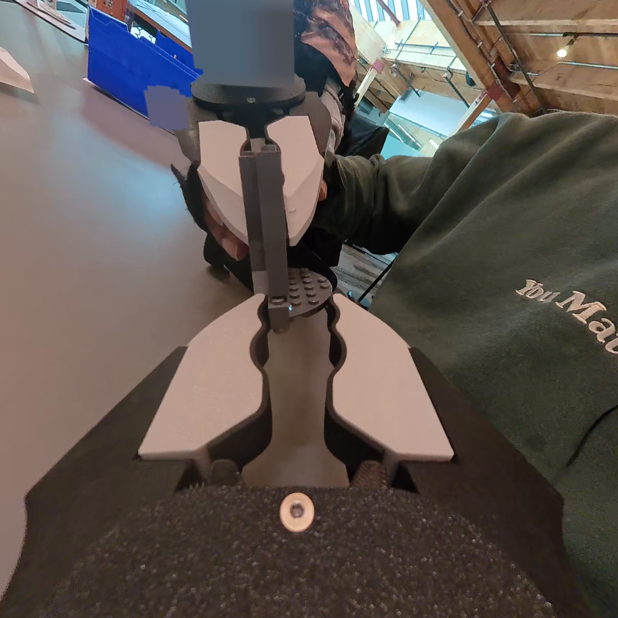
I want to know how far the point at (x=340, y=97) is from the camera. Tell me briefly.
The distance from the camera to the point at (x=340, y=97) is 111.5 centimetres.
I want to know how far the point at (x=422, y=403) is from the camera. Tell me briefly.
The distance from the camera to the point at (x=422, y=403) is 7.5 centimetres.
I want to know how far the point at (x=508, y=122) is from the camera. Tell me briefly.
The distance from the camera to the point at (x=508, y=122) is 29.6 centimetres.
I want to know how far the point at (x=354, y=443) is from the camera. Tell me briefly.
The distance from the camera to the point at (x=354, y=443) is 6.8 centimetres.
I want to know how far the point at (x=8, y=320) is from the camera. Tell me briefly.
The distance from the camera to the point at (x=8, y=320) is 14.9 centimetres.
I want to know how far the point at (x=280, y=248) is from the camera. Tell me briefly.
The distance from the camera to the point at (x=280, y=248) is 11.1 centimetres.
